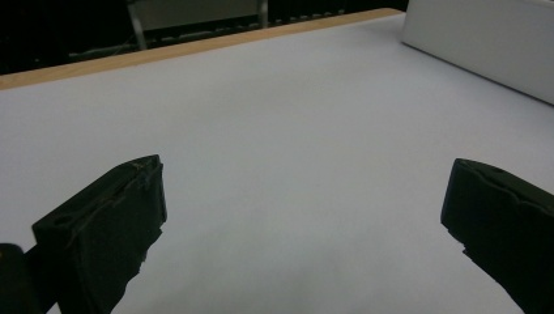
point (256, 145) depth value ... 25 centimetres
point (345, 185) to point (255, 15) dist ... 184 centimetres
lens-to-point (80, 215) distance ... 6 centimetres
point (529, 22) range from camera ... 30 centimetres
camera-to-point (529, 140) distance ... 27 centimetres
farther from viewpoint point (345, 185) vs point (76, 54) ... Point (76, 54)
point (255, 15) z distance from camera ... 180 centimetres
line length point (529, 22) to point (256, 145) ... 32 centimetres
